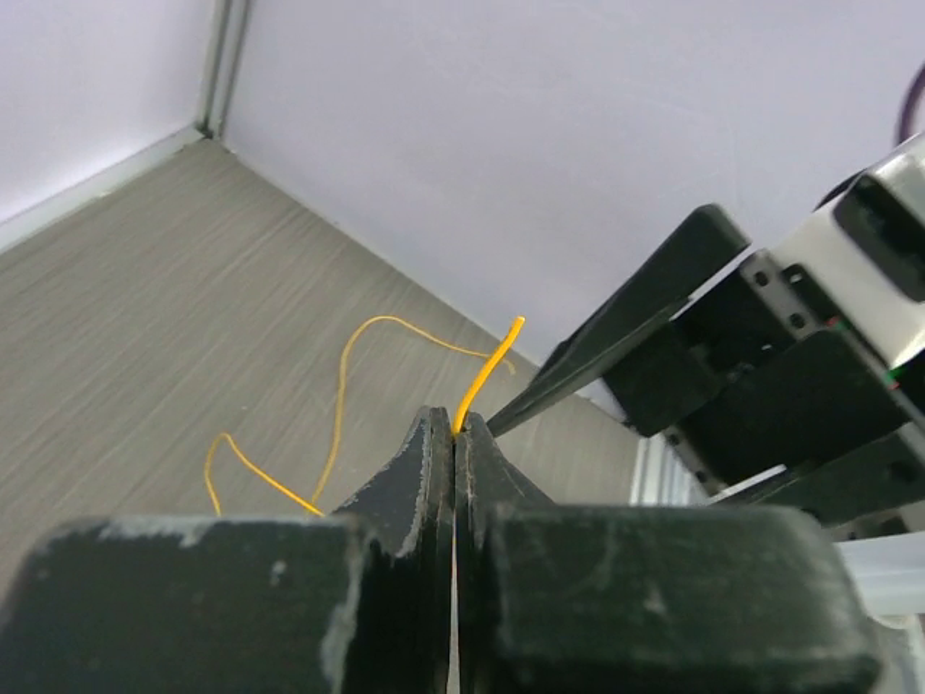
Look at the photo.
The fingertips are 39.4 cm off the tabletop.
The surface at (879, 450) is 42.6 cm above the tabletop.
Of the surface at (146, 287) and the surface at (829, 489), the surface at (146, 287) is lower.
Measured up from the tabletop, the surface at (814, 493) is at 40.2 cm.
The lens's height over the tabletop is 50.9 cm.
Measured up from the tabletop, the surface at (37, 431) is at 0.0 cm.
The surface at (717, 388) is 38.7 cm above the tabletop.
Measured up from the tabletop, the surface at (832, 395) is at 42.1 cm.
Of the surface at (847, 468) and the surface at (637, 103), the surface at (637, 103) is lower.
